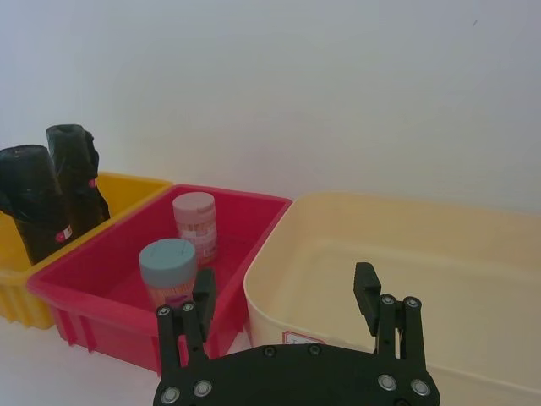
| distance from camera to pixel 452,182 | 443 mm |
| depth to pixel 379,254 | 446 mm |
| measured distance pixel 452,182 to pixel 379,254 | 137 mm |
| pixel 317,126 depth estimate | 468 mm |
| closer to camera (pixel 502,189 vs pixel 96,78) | Pixel 502,189 |
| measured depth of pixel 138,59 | 518 mm |
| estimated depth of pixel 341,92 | 438 mm |
